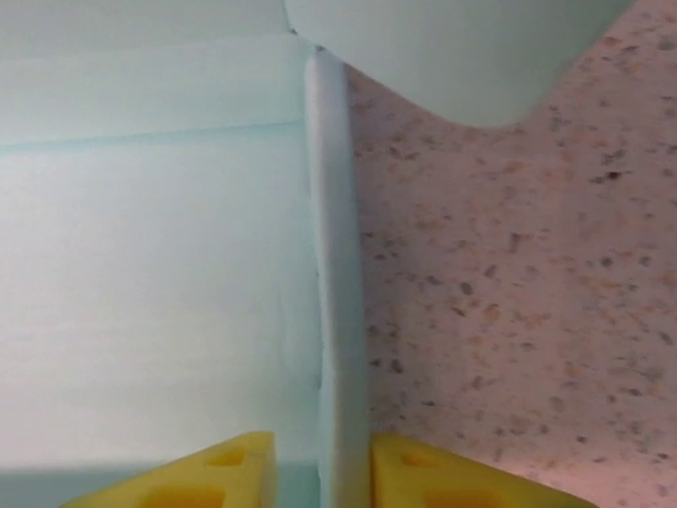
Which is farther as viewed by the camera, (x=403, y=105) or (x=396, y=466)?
(x=403, y=105)

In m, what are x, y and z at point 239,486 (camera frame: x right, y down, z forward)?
(-0.014, 0.032, 0.069)

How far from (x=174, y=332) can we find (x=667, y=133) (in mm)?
125

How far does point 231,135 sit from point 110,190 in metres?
0.032

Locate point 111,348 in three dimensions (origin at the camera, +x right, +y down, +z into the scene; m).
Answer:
(-0.054, 0.022, 0.119)

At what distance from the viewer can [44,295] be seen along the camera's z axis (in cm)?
12.1

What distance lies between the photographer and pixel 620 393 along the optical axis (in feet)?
0.404

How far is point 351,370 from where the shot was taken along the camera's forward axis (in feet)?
0.270

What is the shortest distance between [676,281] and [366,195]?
75mm

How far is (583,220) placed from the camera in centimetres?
12.5

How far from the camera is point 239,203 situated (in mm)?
122

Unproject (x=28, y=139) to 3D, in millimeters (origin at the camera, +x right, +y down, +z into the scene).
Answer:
(-76, -28, 123)

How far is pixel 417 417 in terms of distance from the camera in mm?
123

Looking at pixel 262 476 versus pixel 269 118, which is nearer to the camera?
pixel 262 476

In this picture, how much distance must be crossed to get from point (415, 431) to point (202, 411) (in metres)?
0.050

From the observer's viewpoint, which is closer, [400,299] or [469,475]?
[469,475]

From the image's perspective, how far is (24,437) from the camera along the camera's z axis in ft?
0.386

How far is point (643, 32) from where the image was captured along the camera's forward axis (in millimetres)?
127

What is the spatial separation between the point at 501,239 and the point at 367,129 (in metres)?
0.041

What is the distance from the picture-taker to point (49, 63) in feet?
0.383

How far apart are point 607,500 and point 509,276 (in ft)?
0.187
